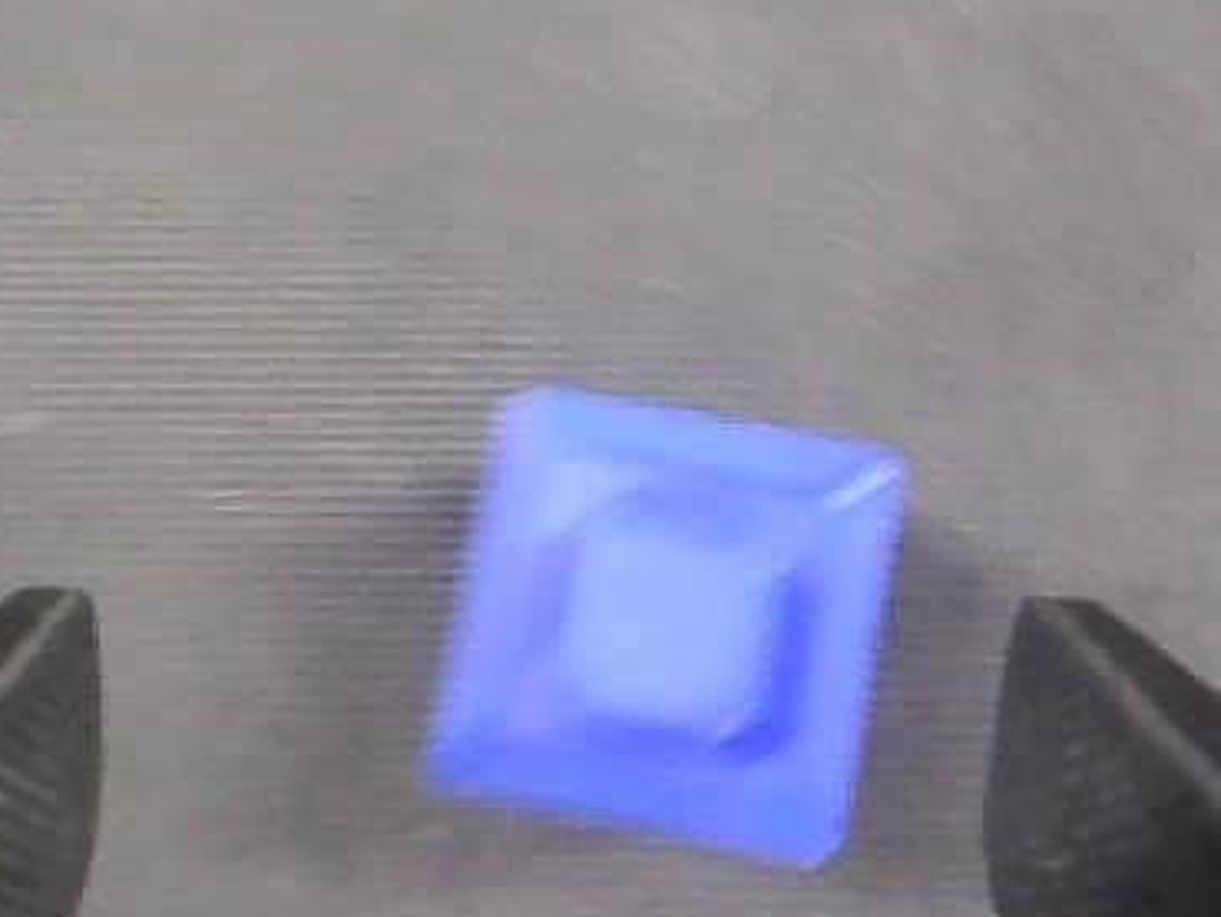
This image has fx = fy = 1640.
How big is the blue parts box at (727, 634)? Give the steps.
Real size ≈ 4.9 cm
Endpoints: (465, 583), (871, 662)
Size in pixels = √((871 − 465)² + (662 − 583)²) = 414 px
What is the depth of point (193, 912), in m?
0.26
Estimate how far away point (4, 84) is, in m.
0.28
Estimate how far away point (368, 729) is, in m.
0.26
